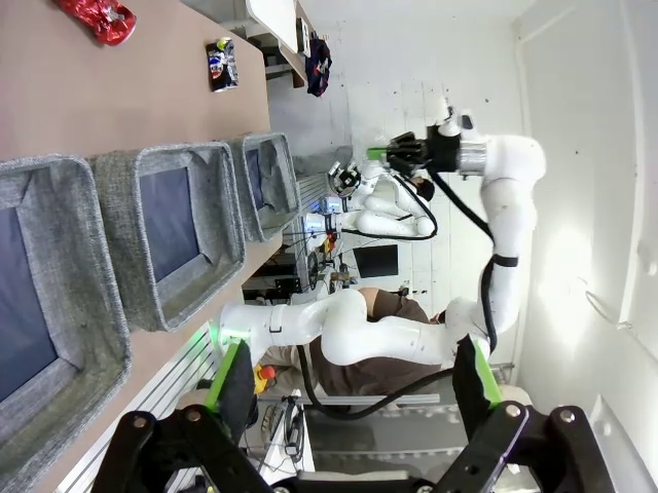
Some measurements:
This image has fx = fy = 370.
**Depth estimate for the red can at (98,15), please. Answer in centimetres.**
approximately 31.1 cm

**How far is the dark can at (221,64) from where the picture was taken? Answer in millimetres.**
approximately 666 mm

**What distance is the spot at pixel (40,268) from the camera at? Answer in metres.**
approximately 0.289 m

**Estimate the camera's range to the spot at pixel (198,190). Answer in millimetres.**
approximately 617 mm

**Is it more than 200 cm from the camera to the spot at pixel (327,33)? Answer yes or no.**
yes

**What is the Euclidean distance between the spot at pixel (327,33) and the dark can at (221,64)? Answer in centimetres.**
approximately 314.3 cm

